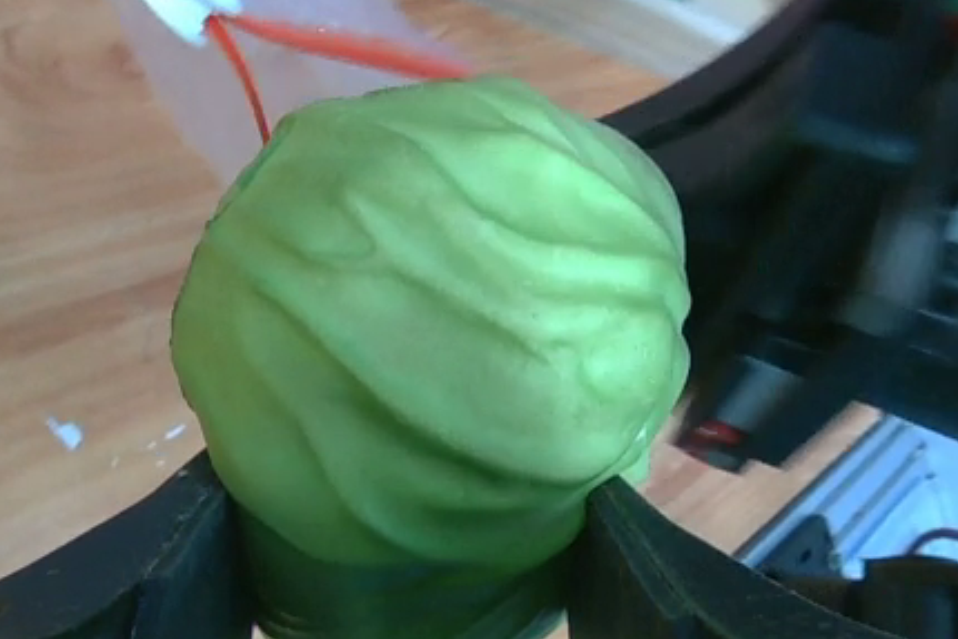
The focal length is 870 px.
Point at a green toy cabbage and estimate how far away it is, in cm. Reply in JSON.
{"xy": [433, 306], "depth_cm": 10.2}
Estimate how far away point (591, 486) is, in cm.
11.2
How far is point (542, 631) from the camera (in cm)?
12.9
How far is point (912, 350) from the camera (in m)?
0.139
